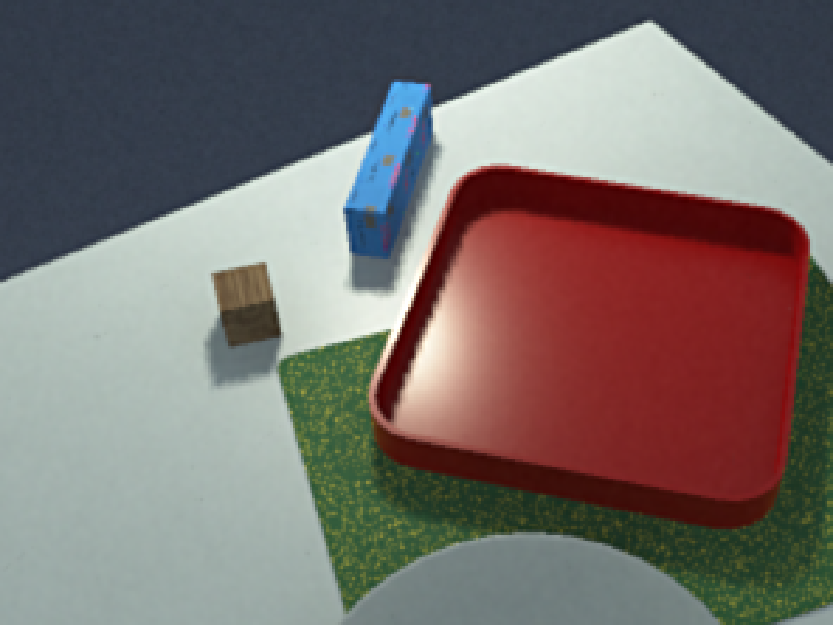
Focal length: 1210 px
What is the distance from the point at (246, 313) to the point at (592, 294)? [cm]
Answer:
Approximately 23 cm
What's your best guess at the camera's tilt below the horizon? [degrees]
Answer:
Approximately 48°
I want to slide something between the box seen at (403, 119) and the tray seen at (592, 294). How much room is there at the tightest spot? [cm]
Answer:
Approximately 3 cm
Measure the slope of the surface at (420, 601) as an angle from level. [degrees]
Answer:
Approximately 23°
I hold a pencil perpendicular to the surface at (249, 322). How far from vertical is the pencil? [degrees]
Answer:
Approximately 89°
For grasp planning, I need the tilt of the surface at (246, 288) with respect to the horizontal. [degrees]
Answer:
Approximately 1°
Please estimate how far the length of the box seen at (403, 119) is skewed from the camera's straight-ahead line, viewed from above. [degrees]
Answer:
Approximately 17°
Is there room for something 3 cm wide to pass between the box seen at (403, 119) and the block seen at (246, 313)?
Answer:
Yep
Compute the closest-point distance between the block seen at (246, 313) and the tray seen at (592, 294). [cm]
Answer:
Approximately 8 cm
